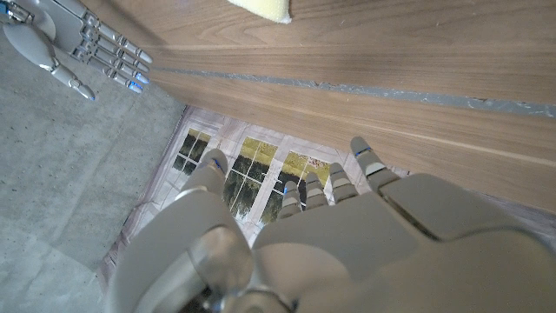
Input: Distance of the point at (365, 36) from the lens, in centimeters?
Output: Roughly 20.8 centimeters.
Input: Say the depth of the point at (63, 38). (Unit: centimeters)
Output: It's 34.3 centimeters away.
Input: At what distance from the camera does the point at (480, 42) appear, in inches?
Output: Its depth is about 6.4 inches.
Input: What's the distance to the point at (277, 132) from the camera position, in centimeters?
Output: The camera is 66.3 centimeters from the point at (277, 132).
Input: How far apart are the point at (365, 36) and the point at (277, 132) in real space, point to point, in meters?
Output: About 0.464 meters apart.
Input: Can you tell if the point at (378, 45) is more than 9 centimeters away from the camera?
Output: Yes
